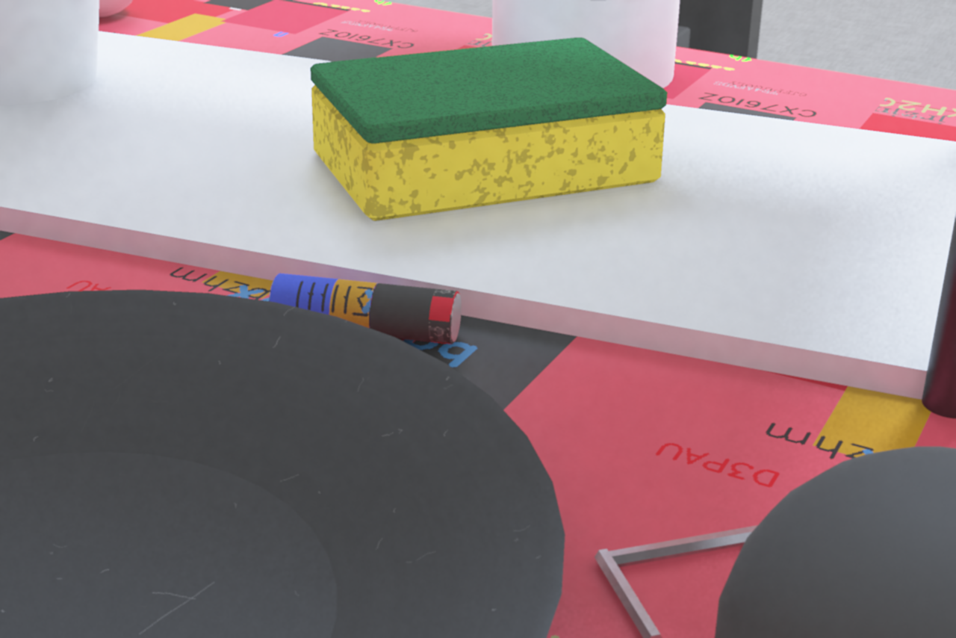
How far away from the viewer does the sponge at [485, 125] sit? Report lengths in millimetres. A rough figure will do. Answer in JSON.
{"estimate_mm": 429}

Measured from the camera, is pixel [175, 561] farther than the battery at [376, 305]? Answer in JSON.
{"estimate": false}

Estimate the true distance between the sponge at [485, 125] and the battery at [376, 305]. Report lengths in millimetres. A rough figure will do. Answer in JSON.
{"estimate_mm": 82}

Which object has the greater depth, pixel [655, 230] or pixel [843, 458]? Answer in JSON.
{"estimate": "pixel [655, 230]"}

please estimate depth for pixel [205, 406]
Report lengths in millimetres. A rough figure will do. Answer in JSON.
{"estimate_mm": 331}

pixel [373, 310] further from lens than pixel [632, 605]
Answer in JSON.
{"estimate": true}

Is pixel [579, 245] less than 900 mm out from the lens? Answer in JSON.
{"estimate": true}

